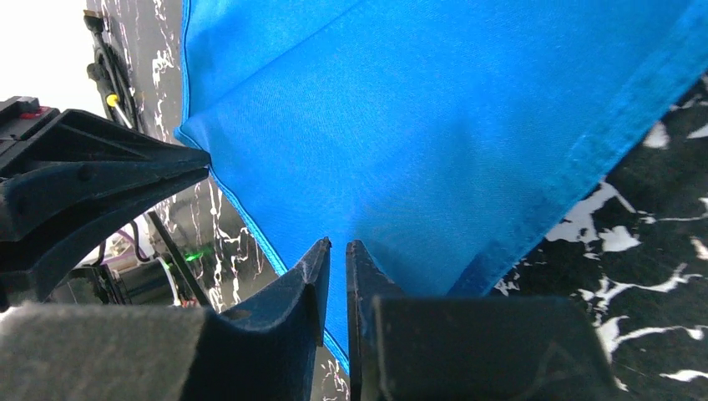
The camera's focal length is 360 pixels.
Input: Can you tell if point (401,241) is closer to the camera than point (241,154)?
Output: Yes.
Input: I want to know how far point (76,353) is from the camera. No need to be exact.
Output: 3 centimeters.
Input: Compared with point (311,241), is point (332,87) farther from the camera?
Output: No.
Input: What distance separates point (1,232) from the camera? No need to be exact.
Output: 14 centimeters.
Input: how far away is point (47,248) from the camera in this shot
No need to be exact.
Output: 16 centimeters.
